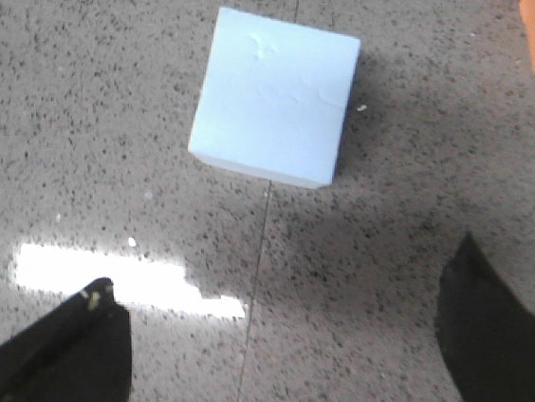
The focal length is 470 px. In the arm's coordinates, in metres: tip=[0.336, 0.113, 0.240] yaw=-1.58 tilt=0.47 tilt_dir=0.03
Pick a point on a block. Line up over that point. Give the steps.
Block: pixel (269, 116)
Spot straight below the gripper: (285, 268)
Offset right in the picture: about -0.005 m
Offset up in the picture: about 0.065 m
Picture right, in the arm's axes = (cos(yaw), sin(yaw)) = (cos(-1.58), sin(-1.58)) = (-0.009, -1.000)
Picture up, in the arm's axes = (-sin(yaw), cos(yaw)) = (1.000, -0.009)
Move = offset right * picture right + offset up * picture up = -0.005 * (-0.009, -1.000) + 0.065 * (1.000, -0.009) = (0.065, 0.004) m
Target = tip + move = (0.336, 0.113) + (0.065, 0.004) = (0.401, 0.117) m
Length of the move = sqrt(0.065^2 + 0.004^2) = 0.065 m
Lined up before the move (within 0.02 m)? 0.065 >= 0.02, so no
